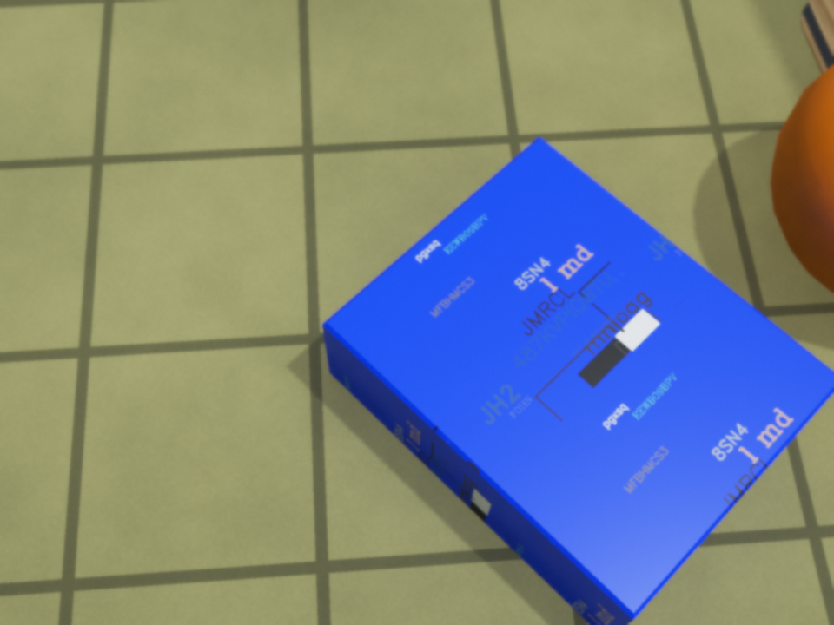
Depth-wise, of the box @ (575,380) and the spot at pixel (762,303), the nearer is the box @ (575,380).
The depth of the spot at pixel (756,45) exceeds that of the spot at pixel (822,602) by 66 mm.
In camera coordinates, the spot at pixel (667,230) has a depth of 263 mm.
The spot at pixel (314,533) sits 228 mm from the camera.
